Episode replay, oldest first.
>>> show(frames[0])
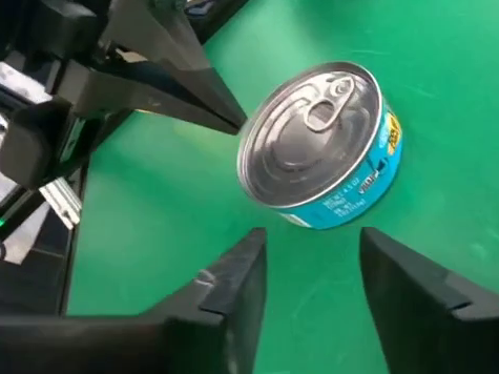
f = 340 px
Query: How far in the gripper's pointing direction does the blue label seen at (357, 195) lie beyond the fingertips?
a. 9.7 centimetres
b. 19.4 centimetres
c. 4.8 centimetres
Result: c
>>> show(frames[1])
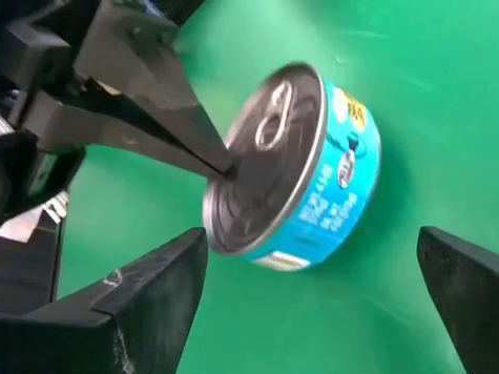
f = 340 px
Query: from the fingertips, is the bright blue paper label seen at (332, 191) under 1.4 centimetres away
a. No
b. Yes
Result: a
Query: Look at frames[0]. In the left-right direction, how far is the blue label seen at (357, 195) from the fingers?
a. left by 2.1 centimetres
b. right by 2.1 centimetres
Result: b
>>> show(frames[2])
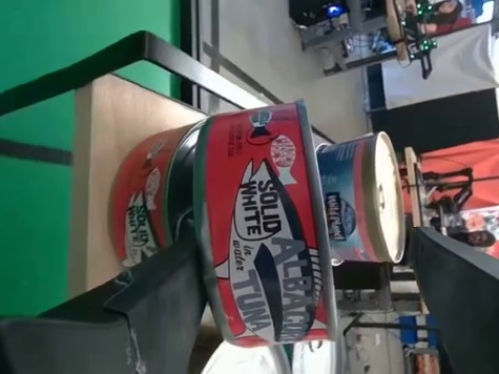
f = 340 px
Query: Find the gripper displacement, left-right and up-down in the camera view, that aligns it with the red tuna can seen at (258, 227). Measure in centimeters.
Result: left by 1.8 centimetres, up by 1.4 centimetres
